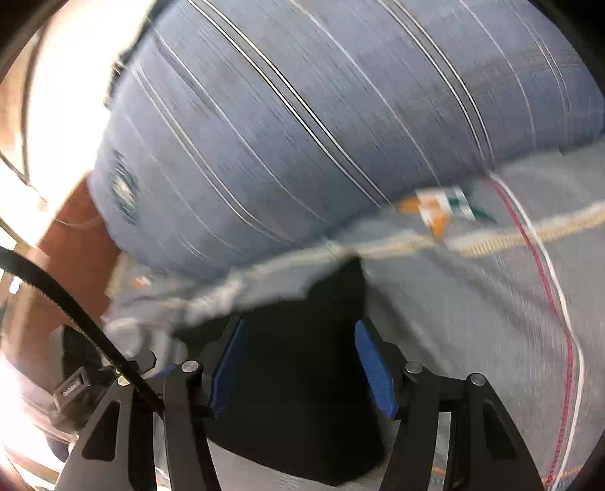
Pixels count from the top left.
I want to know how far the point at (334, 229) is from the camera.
I'd say 0.317 m.
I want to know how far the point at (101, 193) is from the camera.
I'd say 0.419 m.
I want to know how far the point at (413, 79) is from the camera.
I'd say 0.156 m.
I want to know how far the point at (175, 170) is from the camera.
I'd say 0.310 m.
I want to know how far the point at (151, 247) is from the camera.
I'd say 0.461 m.
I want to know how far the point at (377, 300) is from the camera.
I'd say 0.202 m.
